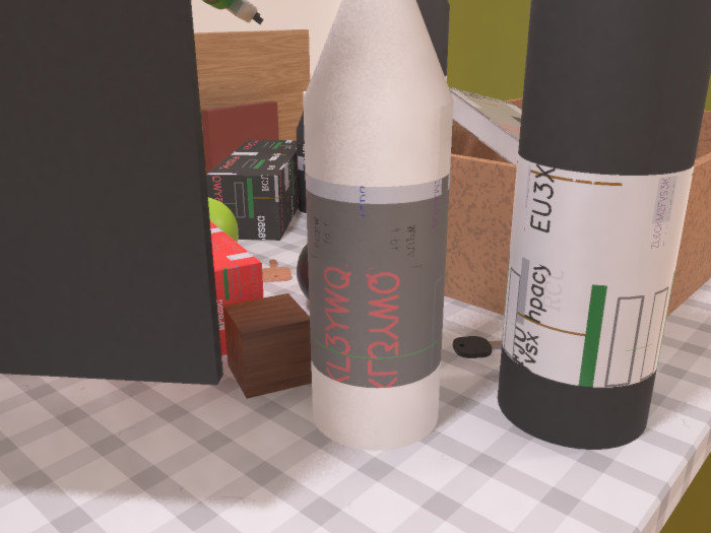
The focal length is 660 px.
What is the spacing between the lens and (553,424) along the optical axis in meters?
0.369

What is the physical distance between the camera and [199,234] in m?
0.255

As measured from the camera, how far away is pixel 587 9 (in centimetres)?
29.4

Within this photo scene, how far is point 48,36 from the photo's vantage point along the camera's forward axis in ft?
0.768

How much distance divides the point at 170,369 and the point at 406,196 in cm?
13.4

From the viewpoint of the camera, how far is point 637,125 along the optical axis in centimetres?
30.3

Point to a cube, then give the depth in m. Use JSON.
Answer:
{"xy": [268, 344], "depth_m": 0.411}

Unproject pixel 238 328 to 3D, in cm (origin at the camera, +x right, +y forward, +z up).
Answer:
(-7.2, 40.7, -3.8)

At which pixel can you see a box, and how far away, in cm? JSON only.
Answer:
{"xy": [258, 187], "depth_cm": 68.1}

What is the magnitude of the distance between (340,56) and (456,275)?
28.0 cm

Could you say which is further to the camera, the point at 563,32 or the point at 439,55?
the point at 439,55

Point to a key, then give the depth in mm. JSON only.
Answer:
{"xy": [474, 346], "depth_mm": 472}

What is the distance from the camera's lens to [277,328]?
0.409 meters

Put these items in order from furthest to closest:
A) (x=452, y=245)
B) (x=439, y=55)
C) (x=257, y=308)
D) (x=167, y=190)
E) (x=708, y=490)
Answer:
1. (x=708, y=490)
2. (x=439, y=55)
3. (x=452, y=245)
4. (x=257, y=308)
5. (x=167, y=190)

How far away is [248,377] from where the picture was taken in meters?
0.412

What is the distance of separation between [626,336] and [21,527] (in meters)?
0.312

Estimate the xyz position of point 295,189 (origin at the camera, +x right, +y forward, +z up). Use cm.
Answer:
(-7.2, 78.6, 9.2)

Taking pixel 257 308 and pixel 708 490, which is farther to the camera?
pixel 708 490

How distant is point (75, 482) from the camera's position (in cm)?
34.4

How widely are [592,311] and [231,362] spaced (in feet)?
0.768
